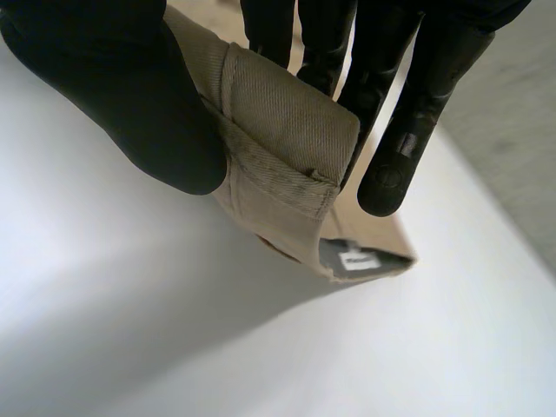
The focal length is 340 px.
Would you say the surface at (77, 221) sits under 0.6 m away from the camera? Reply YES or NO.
YES

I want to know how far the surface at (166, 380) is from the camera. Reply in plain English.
Somewhere near 0.205 m.

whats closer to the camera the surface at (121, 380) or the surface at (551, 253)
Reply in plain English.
The surface at (121, 380) sits closer.

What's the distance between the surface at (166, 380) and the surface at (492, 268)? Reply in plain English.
0.493 m or so.

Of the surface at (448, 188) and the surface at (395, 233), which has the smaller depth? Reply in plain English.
The closer one is the surface at (395, 233).

